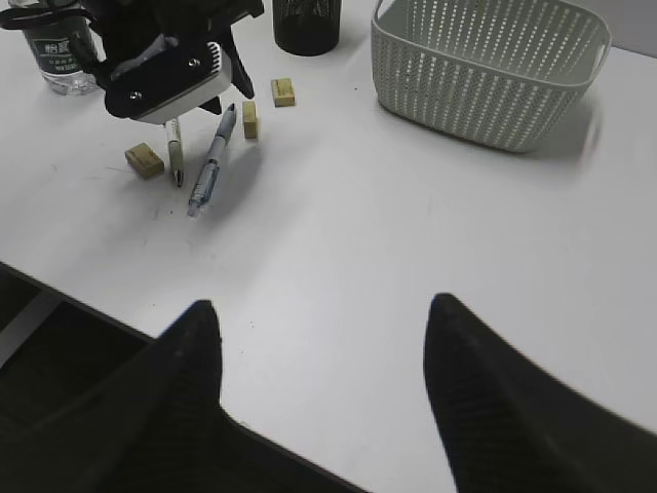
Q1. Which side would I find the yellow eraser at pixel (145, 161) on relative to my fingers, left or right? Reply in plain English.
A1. Horizontally, the yellow eraser at pixel (145, 161) is offset from the gripper to the left.

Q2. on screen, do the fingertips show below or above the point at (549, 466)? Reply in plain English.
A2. In the picture, the fingertips are above the point at (549, 466).

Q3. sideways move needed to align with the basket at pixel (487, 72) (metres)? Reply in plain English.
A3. Compared with the fingertips, the basket at pixel (487, 72) sits off to the side by 0.14 metres to the right.

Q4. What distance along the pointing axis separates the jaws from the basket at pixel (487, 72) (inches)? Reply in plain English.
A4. Along where the gripper points, the separation between its tips and the basket at pixel (487, 72) is 13 inches.

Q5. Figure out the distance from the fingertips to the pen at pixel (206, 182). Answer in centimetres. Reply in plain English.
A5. From the end effector fingertips to the pen at pixel (206, 182) it is 35 centimetres.

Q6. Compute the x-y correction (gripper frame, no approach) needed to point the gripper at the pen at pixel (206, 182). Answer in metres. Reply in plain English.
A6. The sideways and vertical offset from the gripper's axis to the pen at pixel (206, 182) is 0.10 metres to the left and 0.07 metres down.

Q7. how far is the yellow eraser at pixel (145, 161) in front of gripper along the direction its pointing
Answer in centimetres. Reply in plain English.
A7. The approach-axis offset between the TCP and the yellow eraser at pixel (145, 161) is 34 centimetres.

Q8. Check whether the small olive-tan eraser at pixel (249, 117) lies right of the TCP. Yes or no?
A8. no

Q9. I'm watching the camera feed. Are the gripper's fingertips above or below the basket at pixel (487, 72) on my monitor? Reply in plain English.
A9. In the image, the gripper's fingertips are below the basket at pixel (487, 72).

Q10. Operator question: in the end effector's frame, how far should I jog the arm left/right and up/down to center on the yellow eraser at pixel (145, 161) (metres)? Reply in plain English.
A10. In the gripper frame, pointing the fingers straight at the yellow eraser at pixel (145, 161) calls for a shift of 0.15 metres to the left and 0.06 metres down.

